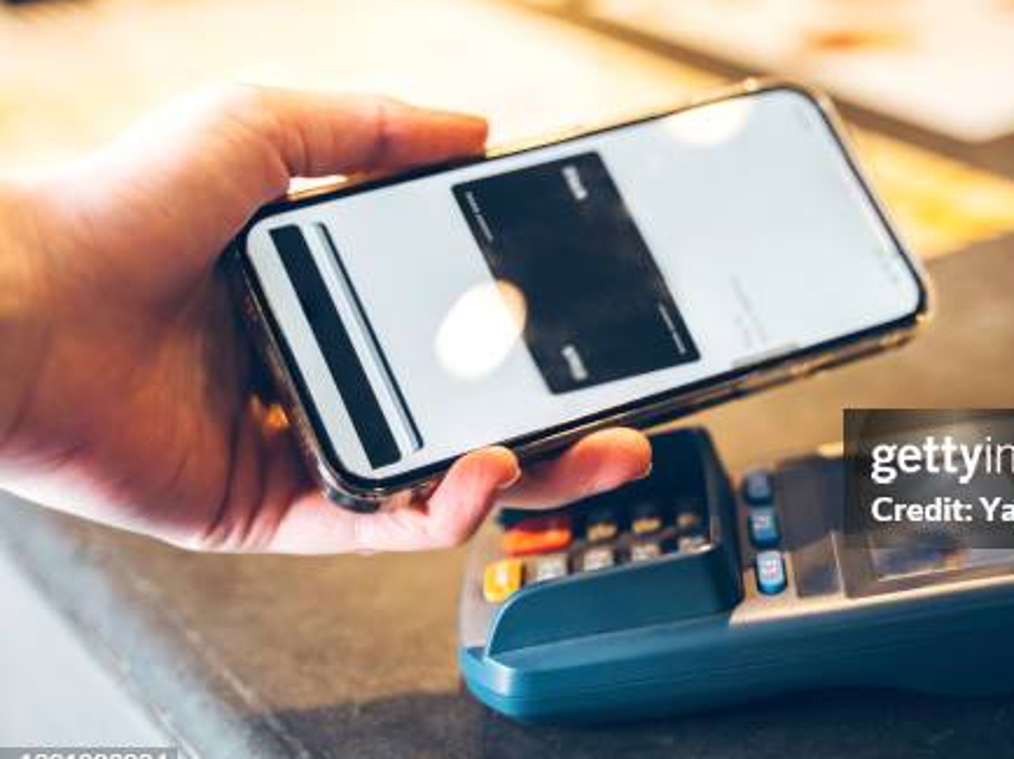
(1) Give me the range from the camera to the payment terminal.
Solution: Approximately 49.8 cm.
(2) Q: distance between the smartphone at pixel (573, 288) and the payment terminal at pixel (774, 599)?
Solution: Approximately 10.0 cm.
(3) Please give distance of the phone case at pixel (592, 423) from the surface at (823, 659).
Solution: Approximately 8.2 cm.
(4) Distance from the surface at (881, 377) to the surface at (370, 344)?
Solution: Approximately 15.1 cm.
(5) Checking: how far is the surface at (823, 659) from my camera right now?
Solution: Approximately 49.3 cm.
